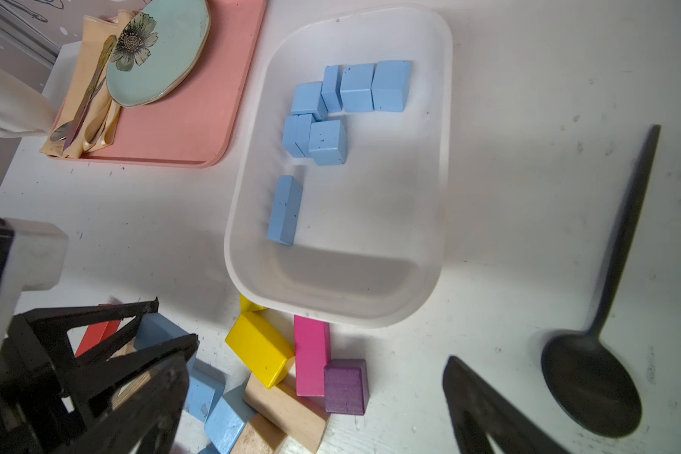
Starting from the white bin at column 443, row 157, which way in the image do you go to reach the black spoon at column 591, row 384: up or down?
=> Down.
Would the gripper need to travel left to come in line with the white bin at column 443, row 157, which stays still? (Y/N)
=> N.
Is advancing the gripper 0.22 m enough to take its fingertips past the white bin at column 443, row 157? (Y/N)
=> Y.
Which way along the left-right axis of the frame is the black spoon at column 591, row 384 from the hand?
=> Right.
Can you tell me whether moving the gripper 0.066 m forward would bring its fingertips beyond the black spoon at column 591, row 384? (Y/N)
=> Y.
